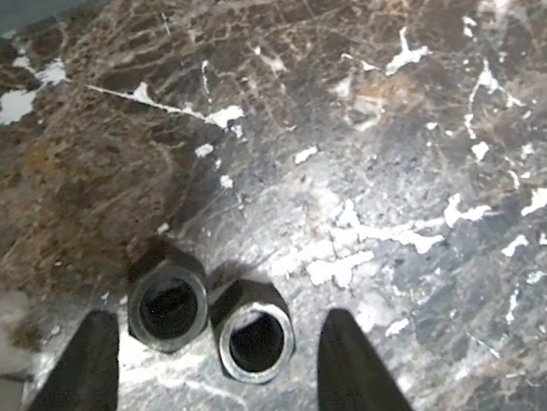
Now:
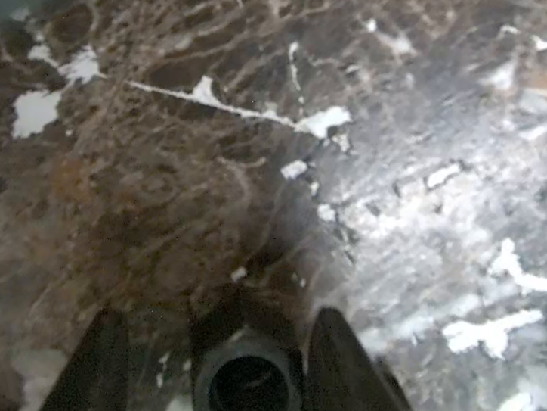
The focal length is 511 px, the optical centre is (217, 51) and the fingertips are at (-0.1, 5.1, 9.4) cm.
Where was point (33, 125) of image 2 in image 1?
[13, 115]
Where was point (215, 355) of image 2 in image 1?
[145, 279]
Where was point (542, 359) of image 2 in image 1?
[375, 288]
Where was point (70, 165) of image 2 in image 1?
[40, 146]
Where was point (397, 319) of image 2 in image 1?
[275, 259]
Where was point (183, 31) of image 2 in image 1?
[128, 50]
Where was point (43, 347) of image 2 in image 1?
[10, 289]
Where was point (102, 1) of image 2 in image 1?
[70, 27]
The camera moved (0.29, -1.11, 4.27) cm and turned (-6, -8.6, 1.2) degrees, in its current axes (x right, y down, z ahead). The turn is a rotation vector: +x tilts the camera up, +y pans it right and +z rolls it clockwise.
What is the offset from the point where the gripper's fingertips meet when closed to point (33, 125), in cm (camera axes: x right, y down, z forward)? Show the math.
Match in image 1: (13, 115)
Lens distortion: small
Corrected for the turn = (13, 115) rotated by (6, 8.6, -1.2) degrees = (99, 63)
Disparity in x = 99 - 33 = 66 px
Pixels from centre = 99 - 217 = -118 px
Depth = (focal length · move right - pixels from centre · move ahead) / disparity = (511 · 0.29 - (-118) · 4.27) / 66 = (148.19 - (-503.86)) / 66 = 652.05 / 66 = 9.9 cm
Right of the camera = (x - centre x) · depth / focal length = (33 - 217) · 9.9 / 511 = -3.6 cm
Down from the camera = (y - centre y) · depth / focal length = (125 - 51) · 9.9 / 511 = 1.4 cm
Offset = (right, down, depth) - fingertips = (-3.6, 1.4, 9.9) - (-0.1, 5.1, 9.4) = (-3.5, -3.7, 0.5) cm
Is that point where the fingertips would close? no
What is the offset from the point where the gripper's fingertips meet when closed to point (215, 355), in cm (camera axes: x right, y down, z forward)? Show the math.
Match in image 1: (145, 279)
Lens distortion: small
Corrected for the turn = (145, 279) rotated by (6, 8.6, -1.2) degrees = (228, 216)
Disparity in y = 216 - 355 = -139 px
Pixels from centre = 216 - 51 = 165 px
Depth = (focal length · move down - pixels from centre · move ahead) / disparity = (511 · (-1.11) - 165 · 4.27) / (-139) = (-567.21 - 704.55) / (-139) = -1271.76 / (-139) = 9.1 cm
Right of the camera ≈ 0.0 cm
Down from the camera ≈ 5.1 cm
Offset = (right, down, depth) - fingertips = (0.0, 5.1, 9.1) - (-0.1, 5.1, 9.4) = (0.1, 0.0, -0.3) cm
Is that point where the fingertips would close? yes
